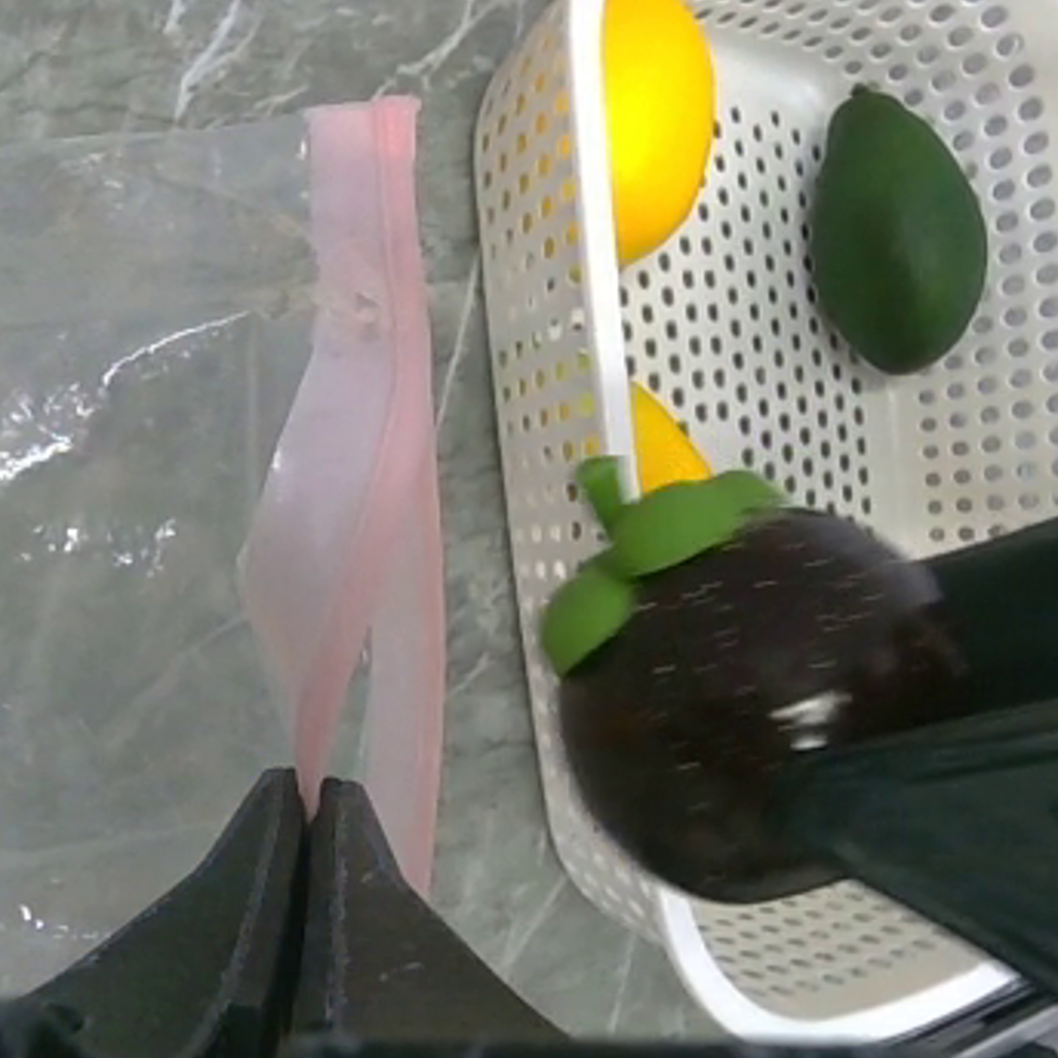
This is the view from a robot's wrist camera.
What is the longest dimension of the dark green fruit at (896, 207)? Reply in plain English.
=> Estimated 9.7 centimeters.
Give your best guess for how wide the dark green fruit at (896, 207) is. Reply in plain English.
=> Maybe 6.1 centimeters.
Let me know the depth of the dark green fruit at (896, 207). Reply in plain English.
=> 41.9 centimeters from the camera.
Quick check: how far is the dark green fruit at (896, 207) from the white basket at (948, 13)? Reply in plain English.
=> Approximately 7.3 centimeters.
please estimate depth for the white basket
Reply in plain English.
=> 42.1 centimeters.
